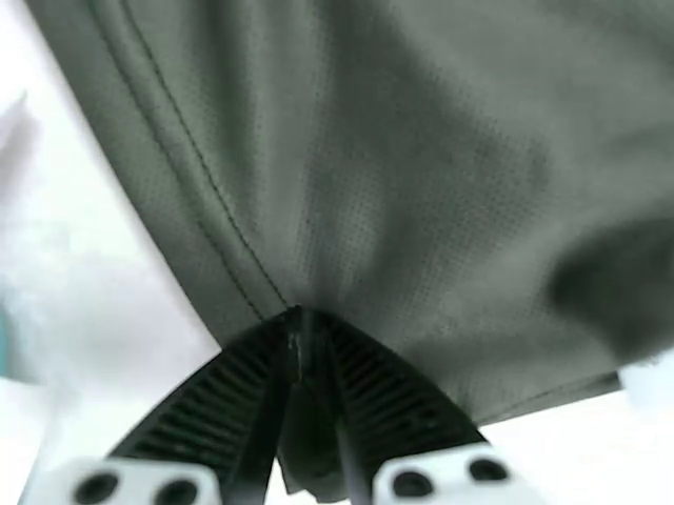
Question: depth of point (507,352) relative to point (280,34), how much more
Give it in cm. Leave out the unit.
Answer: 2.1

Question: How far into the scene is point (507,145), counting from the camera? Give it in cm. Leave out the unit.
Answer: 10.6

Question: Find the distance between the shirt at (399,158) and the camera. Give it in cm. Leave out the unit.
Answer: 11.1

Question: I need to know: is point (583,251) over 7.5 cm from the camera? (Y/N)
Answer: Y

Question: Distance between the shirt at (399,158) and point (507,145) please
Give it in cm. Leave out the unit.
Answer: 2.4

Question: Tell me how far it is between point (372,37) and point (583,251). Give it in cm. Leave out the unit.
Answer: 7.2

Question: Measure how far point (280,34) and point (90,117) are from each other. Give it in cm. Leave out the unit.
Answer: 4.6

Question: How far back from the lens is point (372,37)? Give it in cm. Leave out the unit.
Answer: 10.2

